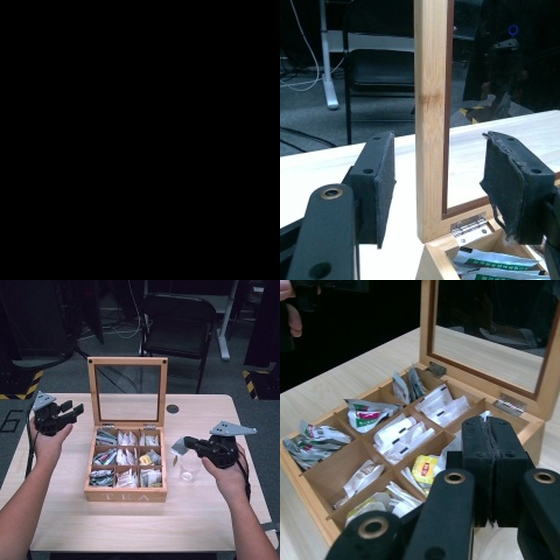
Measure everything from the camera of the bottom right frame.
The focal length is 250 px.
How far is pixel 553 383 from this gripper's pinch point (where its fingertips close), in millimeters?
178

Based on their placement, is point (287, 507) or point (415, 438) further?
point (287, 507)

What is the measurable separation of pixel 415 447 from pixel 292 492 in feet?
0.657

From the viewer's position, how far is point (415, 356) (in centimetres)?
59.2

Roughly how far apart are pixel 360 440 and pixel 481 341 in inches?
7.61

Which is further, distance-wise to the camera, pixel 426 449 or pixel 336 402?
pixel 336 402

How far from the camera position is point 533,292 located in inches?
9.82

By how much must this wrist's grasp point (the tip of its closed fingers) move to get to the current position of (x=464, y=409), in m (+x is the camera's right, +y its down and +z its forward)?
(0.032, -0.021, 0.220)

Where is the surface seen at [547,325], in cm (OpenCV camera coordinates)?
(12.8, -9.5, 23.8)

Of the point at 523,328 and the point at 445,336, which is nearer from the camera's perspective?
the point at 523,328

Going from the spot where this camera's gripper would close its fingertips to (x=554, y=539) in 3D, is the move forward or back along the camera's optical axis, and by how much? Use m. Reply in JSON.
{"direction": "back", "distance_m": 0.062}

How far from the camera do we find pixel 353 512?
0.243m

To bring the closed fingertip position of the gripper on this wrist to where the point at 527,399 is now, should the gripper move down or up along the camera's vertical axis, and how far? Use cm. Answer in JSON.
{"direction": "up", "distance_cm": 3.0}

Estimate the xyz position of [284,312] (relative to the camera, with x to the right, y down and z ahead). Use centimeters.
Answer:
(-16.2, -13.1, 33.6)

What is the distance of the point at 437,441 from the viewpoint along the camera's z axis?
0.283 meters

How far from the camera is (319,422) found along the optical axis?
34.6 cm

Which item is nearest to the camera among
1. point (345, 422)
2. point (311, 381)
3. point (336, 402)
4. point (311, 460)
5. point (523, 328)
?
point (523, 328)

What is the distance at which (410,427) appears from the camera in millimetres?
322

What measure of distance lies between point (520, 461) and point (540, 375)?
0.213m

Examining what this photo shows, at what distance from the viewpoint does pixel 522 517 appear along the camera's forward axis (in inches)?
2.76

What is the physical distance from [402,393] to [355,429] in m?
0.078

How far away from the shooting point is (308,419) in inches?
19.30

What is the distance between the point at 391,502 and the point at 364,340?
97.4 centimetres

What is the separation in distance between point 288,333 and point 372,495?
239mm

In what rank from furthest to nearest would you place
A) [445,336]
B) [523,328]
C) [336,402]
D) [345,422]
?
1. [336,402]
2. [445,336]
3. [345,422]
4. [523,328]

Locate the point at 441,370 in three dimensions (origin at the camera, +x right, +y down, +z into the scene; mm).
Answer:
(33, -73, 373)

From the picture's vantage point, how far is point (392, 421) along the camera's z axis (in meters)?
0.323
